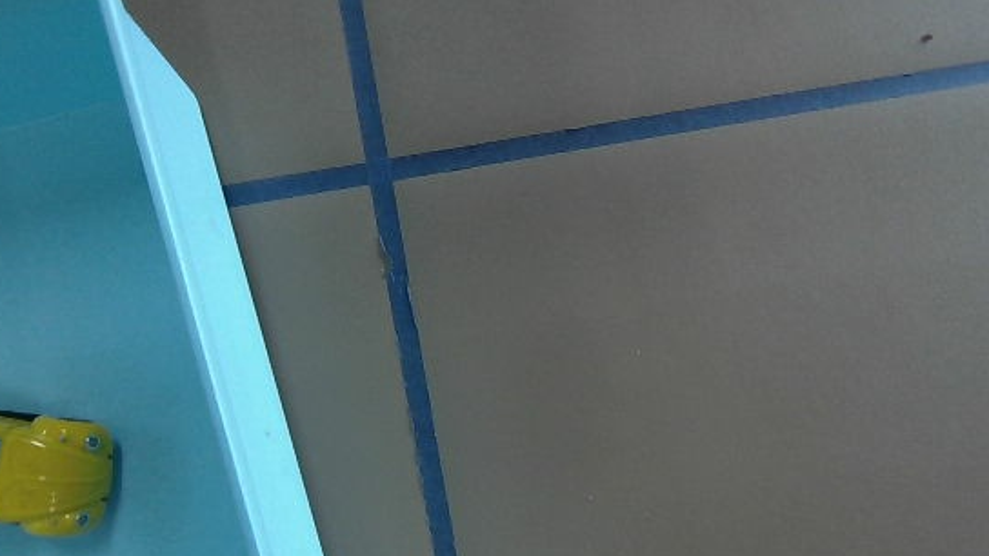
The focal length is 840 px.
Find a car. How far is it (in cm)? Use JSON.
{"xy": [42, 475], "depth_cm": 33.4}
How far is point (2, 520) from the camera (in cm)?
33.0
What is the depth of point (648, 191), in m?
0.384
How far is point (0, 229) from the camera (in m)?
0.363
